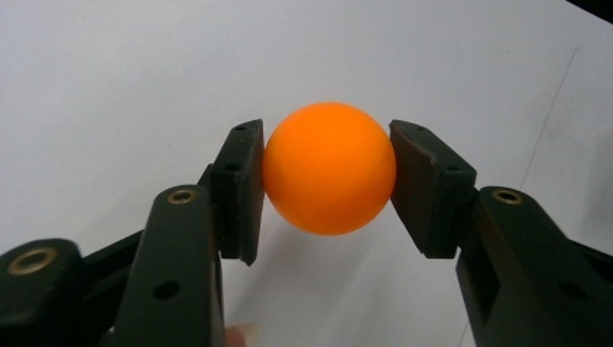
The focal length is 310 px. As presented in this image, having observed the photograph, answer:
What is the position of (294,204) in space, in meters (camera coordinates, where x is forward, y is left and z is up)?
(0.089, 0.003, -0.009)

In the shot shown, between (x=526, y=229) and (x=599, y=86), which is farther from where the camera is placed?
(x=599, y=86)

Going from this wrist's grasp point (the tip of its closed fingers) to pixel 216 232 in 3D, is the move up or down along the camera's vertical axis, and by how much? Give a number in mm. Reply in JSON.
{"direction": "down", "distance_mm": 19}

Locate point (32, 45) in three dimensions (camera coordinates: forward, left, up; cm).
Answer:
(16.8, 14.7, 6.9)

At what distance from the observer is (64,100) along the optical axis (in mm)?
156

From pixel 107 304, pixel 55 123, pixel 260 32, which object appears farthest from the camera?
pixel 260 32

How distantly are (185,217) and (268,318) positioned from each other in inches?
3.05

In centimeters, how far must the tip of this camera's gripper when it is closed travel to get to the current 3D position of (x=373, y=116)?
9.0

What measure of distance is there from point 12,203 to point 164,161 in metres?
0.062

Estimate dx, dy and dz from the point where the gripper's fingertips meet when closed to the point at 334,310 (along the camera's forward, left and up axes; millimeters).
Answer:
(26, -7, -63)

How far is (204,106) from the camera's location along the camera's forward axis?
168 mm

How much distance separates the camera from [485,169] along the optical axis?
7.16 inches

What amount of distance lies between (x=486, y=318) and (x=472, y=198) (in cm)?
2.8

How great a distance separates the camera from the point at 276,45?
0.197 m

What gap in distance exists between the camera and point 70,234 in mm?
129

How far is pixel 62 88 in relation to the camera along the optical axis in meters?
0.159

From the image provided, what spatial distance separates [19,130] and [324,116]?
0.150 m

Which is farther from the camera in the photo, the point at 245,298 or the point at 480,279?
the point at 245,298

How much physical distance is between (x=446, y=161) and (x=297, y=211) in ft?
0.139

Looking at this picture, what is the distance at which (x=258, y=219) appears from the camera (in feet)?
0.318

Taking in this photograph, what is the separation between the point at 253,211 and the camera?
89 mm

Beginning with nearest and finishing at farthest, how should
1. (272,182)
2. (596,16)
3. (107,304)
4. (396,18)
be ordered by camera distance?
(107,304), (272,182), (396,18), (596,16)

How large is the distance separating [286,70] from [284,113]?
3.3 cm

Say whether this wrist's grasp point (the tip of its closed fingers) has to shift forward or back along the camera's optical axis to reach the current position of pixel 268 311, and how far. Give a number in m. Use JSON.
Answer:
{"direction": "forward", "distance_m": 0.021}

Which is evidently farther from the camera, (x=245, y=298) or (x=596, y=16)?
(x=596, y=16)

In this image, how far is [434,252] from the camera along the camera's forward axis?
0.087 meters

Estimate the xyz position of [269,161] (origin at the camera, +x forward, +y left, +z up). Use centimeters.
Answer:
(9.6, 1.1, 0.4)
